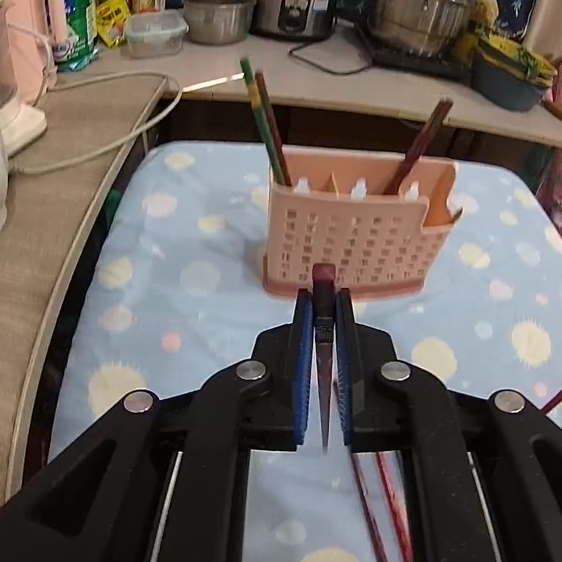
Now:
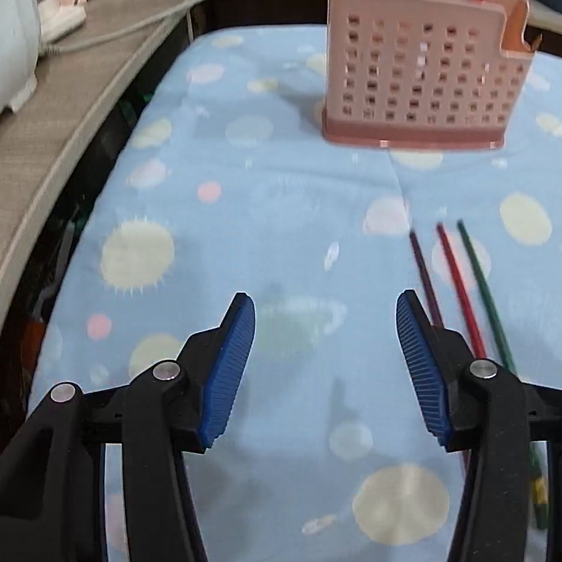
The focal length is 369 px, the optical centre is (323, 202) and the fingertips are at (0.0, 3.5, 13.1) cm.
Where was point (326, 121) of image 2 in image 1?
[267, 277]
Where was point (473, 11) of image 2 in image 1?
[397, 205]
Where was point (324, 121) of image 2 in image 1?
[264, 275]
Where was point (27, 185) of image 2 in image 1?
[20, 339]
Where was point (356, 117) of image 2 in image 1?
[292, 279]
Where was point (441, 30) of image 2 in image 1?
[368, 220]
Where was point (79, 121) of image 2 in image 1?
[56, 276]
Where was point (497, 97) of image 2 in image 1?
[417, 259]
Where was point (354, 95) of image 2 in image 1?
[290, 264]
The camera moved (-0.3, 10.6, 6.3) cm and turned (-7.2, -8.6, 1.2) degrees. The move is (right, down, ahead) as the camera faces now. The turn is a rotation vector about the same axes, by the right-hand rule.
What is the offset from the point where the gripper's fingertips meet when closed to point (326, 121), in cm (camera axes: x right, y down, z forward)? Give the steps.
Match in image 1: (267, 277)
Lens distortion: small
With the camera's turn undone = (267, 277) rotated by (7.2, 8.6, -1.2) degrees = (324, 230)
Disparity in y = 230 - 121 = 109 px
Pixels from centre = 230 - 202 = 28 px
Depth = (focal length * move down - pixels from centre * move ahead) / disparity = (369 * 10.6 - 28 * 6.3) / 109 = (3911.4 - 176.4) / 109 = 3735 / 109 = 34.3 cm
Right of the camera = (x - centre x) * depth / focal length = (326 - 323) * 34.3 / 369 = 0.3 cm
Down from the camera = (y - centre y) * depth / focal length = (121 - 202) * 34.3 / 369 = -7.5 cm
From the fingertips = (right, down, depth) - fingertips = (0.3, -7.5, 34.3) - (0.0, 3.5, 13.1) = (0.3, -11.0, 21.2) cm
Between the fingers? no
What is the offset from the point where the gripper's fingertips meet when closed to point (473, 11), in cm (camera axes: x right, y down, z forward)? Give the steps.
Match in image 1: (397, 205)
Lens distortion: too large to triangulate
Depth: about 23.3 cm
Right of the camera: about 11.2 cm
Down from the camera: about -14.3 cm
From the fingertips = (right, down, depth) - fingertips = (11.2, -14.3, 23.3) - (0.0, 3.5, 13.1) = (11.2, -17.8, 10.2) cm
Between the fingers? no
